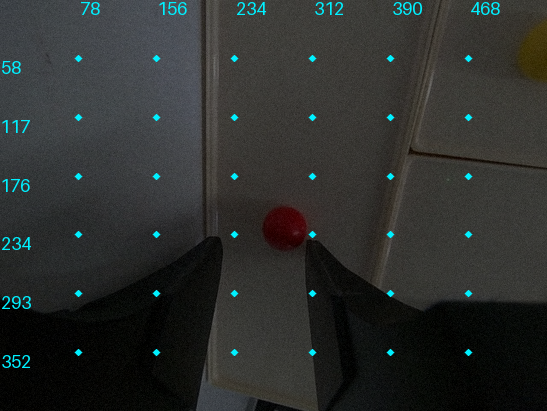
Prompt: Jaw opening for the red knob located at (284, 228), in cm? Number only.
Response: 2.0

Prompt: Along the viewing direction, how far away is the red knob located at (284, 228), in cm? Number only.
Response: 14.3

